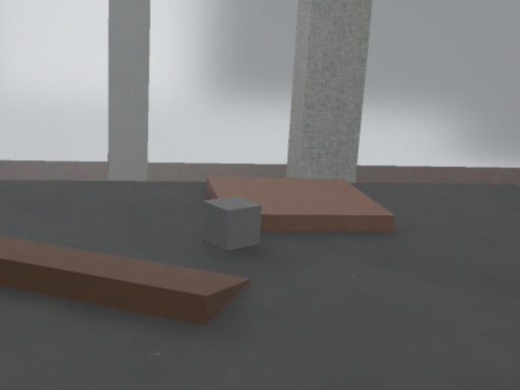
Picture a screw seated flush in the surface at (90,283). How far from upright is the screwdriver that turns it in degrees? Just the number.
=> 90
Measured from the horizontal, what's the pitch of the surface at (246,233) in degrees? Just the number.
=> 90
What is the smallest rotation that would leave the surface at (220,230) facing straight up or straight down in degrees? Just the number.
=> 90
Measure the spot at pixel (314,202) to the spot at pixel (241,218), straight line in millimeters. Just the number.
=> 85
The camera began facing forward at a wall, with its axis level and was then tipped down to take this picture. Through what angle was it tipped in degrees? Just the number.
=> 13
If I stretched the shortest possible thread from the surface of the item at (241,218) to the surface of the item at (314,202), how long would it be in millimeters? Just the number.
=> 7
